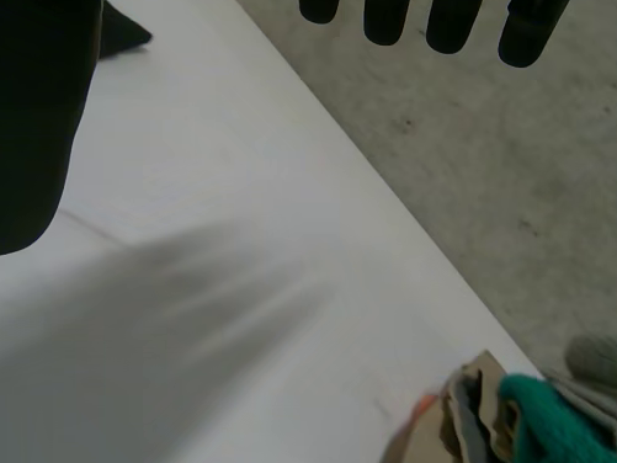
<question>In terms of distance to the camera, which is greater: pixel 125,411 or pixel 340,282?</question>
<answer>Pixel 340,282.</answer>
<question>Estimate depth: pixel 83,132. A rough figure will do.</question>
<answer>28 cm.</answer>
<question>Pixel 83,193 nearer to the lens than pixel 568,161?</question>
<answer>Yep.</answer>
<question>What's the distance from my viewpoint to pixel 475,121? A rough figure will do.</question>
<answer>63 cm.</answer>
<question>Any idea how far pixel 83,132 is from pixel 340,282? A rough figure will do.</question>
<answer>22 cm.</answer>
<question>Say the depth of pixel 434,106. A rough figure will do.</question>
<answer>65 cm.</answer>
